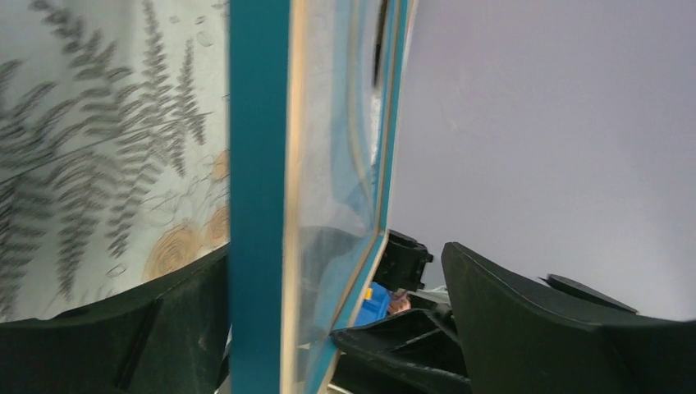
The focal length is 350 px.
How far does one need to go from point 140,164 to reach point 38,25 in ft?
0.187

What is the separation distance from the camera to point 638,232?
774mm

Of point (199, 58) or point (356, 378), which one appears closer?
point (199, 58)

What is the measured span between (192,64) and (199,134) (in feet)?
0.108

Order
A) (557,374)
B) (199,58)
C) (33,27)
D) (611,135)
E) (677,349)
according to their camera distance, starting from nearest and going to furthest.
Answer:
(677,349)
(557,374)
(33,27)
(199,58)
(611,135)

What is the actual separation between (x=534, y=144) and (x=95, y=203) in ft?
2.719

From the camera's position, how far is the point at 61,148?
0.108m

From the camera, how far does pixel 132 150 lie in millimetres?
135

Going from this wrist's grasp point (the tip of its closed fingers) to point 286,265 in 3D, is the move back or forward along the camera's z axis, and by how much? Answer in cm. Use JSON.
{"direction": "back", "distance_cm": 3.5}

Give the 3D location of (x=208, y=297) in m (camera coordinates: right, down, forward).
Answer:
(-0.043, 0.030, 0.108)

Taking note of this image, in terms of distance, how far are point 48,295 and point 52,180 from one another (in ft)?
0.132

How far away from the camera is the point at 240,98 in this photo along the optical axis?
4.01 inches

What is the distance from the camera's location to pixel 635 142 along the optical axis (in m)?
0.718

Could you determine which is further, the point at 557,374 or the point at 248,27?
the point at 248,27

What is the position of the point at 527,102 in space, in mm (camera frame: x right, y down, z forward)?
(380, -211, 749)

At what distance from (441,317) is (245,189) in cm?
20.2

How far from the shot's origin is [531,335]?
3.02 inches

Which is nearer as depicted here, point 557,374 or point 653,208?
point 557,374

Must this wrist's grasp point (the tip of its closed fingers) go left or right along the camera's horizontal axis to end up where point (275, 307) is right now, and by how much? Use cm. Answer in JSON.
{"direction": "left", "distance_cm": 2.2}

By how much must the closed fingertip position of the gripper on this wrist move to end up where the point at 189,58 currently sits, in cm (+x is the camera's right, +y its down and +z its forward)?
(-6.7, -8.0, 0.1)

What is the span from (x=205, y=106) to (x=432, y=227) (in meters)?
0.800

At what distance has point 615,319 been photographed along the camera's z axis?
63mm

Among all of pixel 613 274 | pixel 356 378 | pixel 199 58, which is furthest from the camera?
pixel 613 274

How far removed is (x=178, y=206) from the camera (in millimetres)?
171

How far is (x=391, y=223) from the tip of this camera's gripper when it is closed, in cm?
79.3

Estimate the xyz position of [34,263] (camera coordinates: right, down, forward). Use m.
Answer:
(-0.099, 0.020, 0.110)

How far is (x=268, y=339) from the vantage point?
4.69 inches
